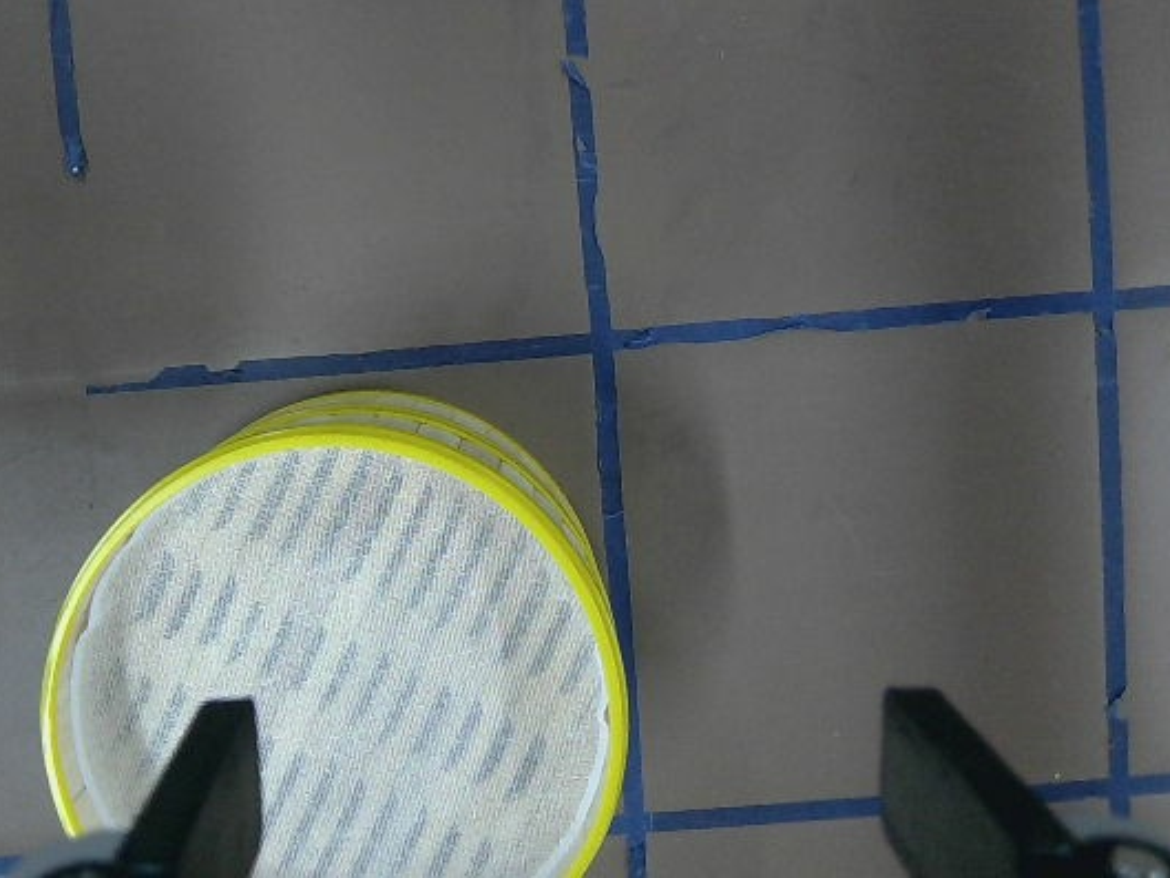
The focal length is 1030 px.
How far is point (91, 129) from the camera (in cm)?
48.9
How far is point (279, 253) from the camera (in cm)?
49.1
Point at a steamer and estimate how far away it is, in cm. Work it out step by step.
Location: (339, 691)
Opposite edges: (54, 633), (613, 633)
Apparent size = 613 - 54 = 559 px
Physical size: about 21.3 cm
Depth = focal length * physical size / apparent size = 1030 * 21.3 / 559 = 39.2 cm
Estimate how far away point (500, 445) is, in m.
0.45
